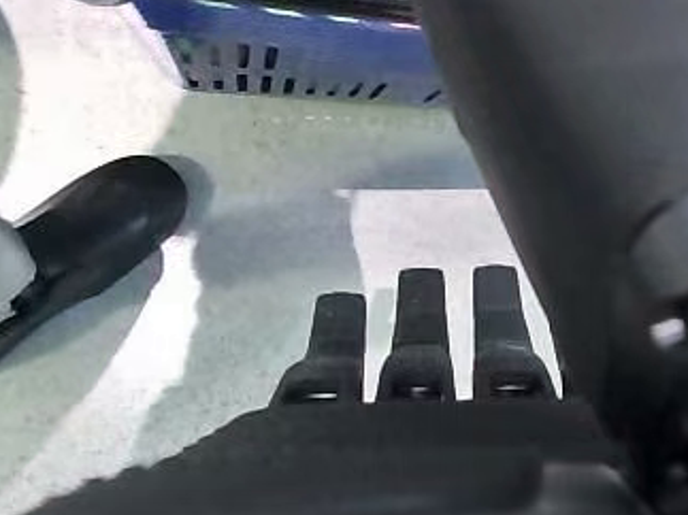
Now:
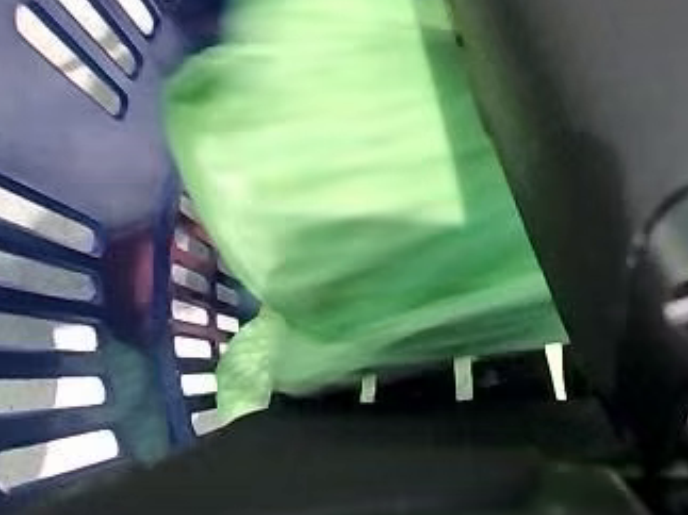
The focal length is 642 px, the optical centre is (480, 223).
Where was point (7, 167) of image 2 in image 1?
out of view
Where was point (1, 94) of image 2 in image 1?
out of view
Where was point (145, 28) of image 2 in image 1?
out of view
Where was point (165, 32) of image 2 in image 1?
out of view
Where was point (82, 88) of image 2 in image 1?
out of view
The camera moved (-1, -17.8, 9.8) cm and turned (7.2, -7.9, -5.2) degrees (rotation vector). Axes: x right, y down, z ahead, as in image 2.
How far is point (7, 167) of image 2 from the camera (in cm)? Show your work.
In image 1: out of view, so can't triangulate
Depth ≈ 15.6 cm
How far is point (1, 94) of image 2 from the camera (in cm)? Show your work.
In image 1: out of view, so can't triangulate
Depth ≈ 15.4 cm
